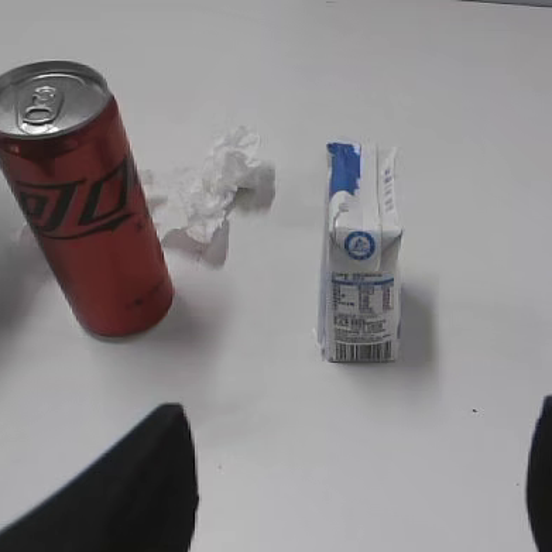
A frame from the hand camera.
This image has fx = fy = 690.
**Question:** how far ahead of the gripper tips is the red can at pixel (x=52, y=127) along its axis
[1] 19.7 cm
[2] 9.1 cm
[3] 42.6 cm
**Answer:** [1] 19.7 cm

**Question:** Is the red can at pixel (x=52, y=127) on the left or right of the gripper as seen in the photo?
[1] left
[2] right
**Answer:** [1] left

